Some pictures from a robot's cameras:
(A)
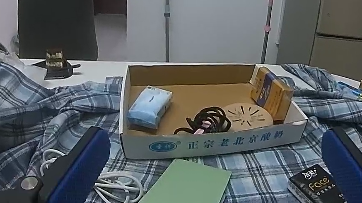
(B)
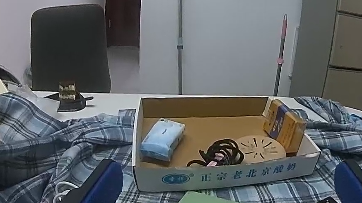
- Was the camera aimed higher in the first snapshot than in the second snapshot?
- no
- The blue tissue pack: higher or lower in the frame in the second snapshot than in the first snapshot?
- lower
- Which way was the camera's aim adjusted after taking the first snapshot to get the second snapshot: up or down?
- up
